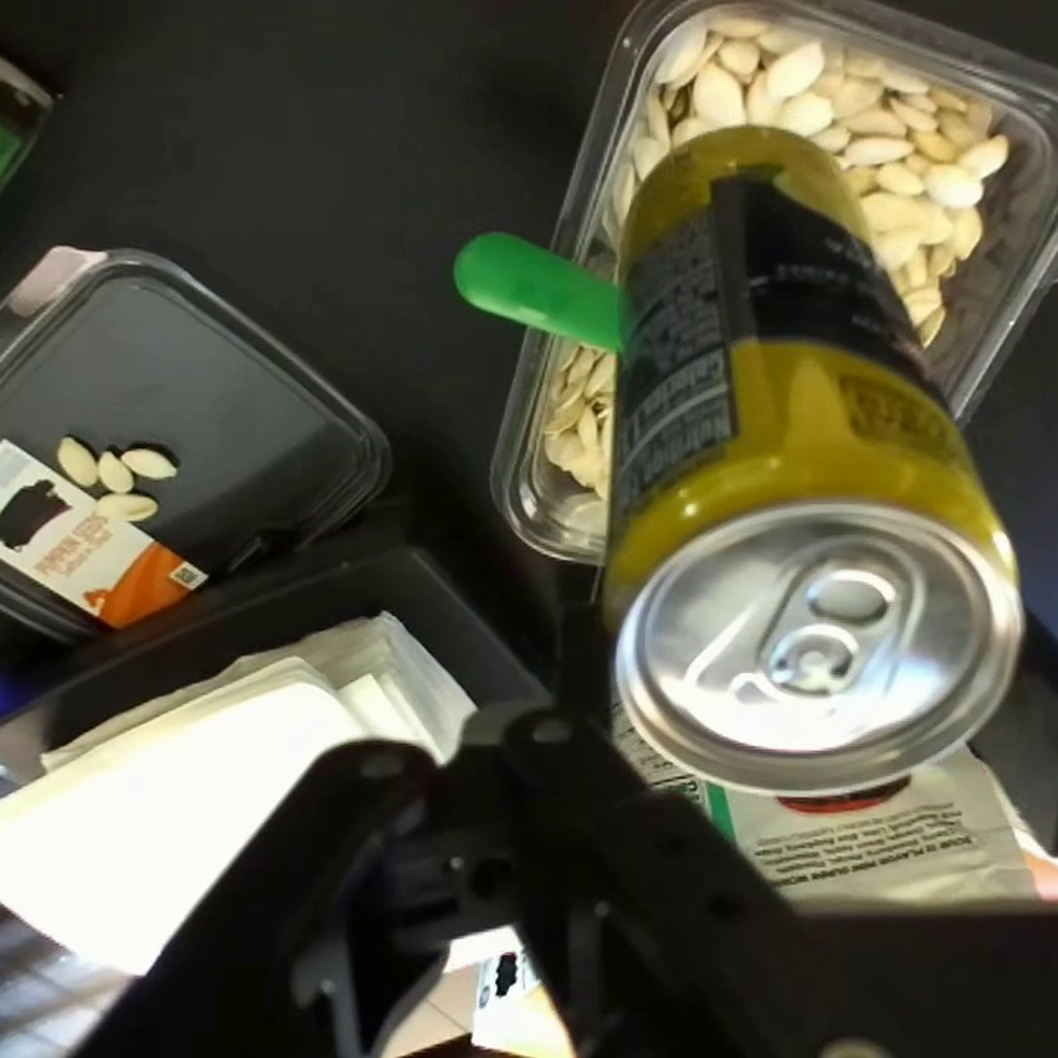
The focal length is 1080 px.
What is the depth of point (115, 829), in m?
0.394
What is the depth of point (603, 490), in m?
0.371
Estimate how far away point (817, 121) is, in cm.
30.1
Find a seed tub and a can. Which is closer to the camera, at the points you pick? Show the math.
Seed tub: pixel (1033, 243), depth ≈ 30.7 cm
Can: pixel (814, 398), depth ≈ 14.0 cm
Comparison: 14.0 < 30.7
Closer: can
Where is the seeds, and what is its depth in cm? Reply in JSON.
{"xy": [932, 175], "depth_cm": 31.3}
